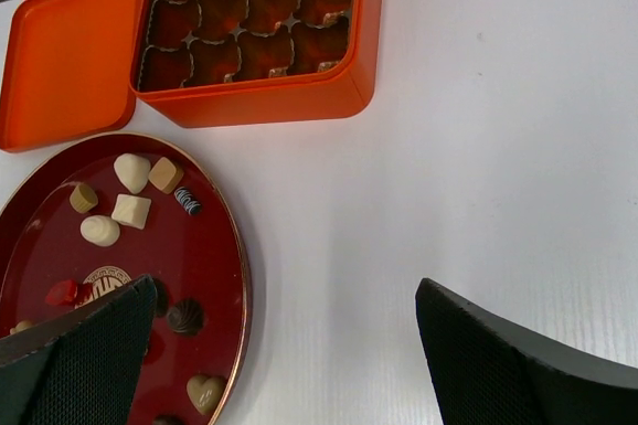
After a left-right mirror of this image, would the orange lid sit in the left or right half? right
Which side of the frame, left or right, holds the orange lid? left
